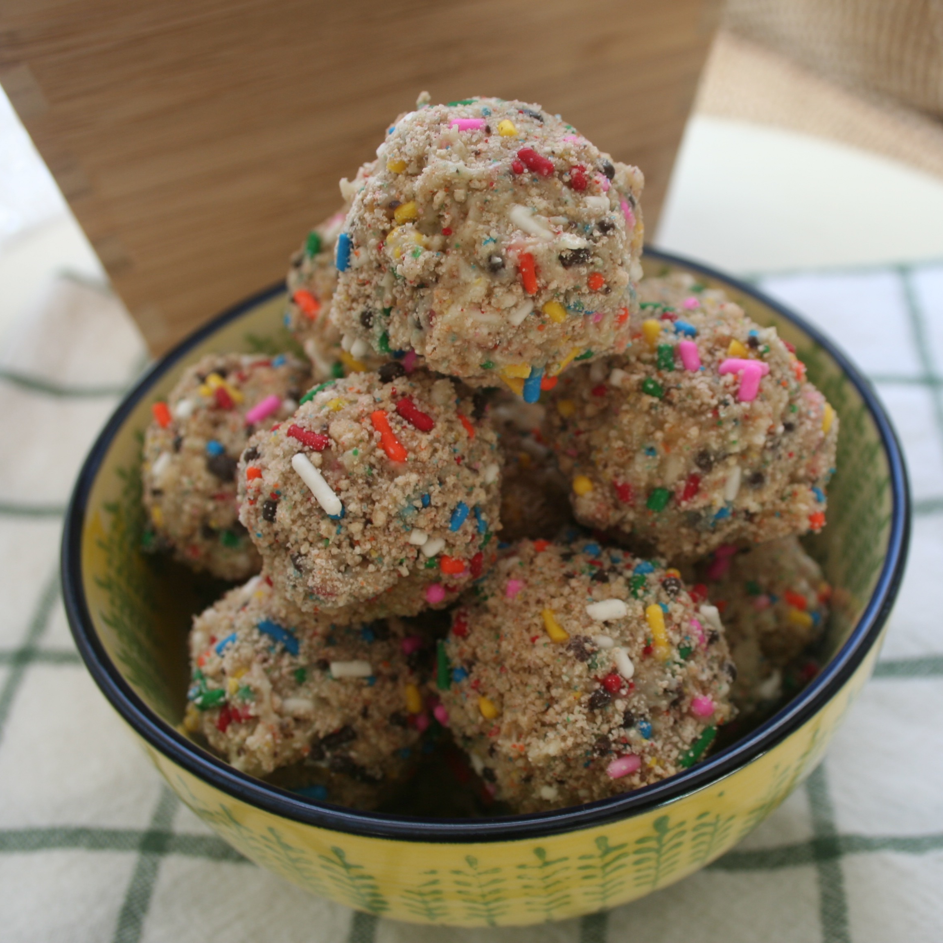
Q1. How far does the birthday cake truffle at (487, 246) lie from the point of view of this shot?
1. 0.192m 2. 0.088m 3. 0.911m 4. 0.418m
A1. 1.

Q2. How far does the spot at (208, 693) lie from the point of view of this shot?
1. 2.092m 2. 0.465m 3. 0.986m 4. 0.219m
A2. 4.

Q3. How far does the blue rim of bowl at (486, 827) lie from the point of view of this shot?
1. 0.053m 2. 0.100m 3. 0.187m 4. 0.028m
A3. 3.

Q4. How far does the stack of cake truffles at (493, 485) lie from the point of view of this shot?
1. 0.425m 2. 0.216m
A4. 2.

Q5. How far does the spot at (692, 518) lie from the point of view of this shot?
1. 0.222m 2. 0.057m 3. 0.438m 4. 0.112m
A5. 1.

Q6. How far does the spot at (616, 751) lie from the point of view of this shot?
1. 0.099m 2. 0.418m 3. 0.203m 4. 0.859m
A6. 3.

